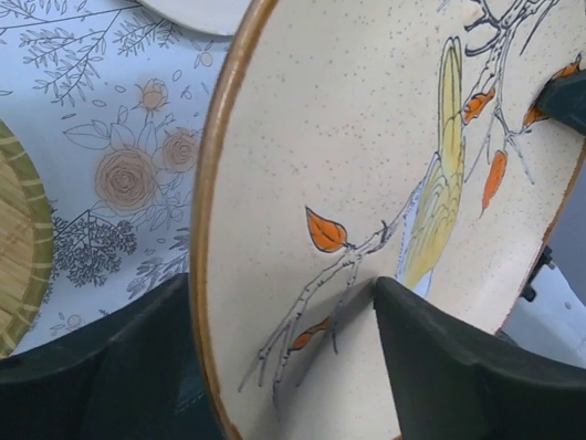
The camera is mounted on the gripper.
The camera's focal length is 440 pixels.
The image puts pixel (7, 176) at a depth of 0.205 metres.
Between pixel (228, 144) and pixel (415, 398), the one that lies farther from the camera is pixel (415, 398).
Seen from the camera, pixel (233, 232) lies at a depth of 0.090 metres.
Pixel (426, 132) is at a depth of 0.138 metres.
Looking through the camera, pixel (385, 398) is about 0.164 metres away.
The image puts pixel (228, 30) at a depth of 0.285 metres.
